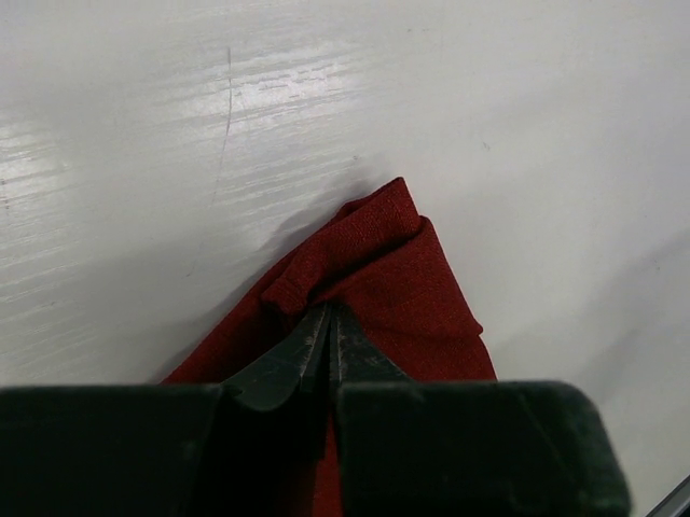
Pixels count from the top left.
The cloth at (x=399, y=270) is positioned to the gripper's right.
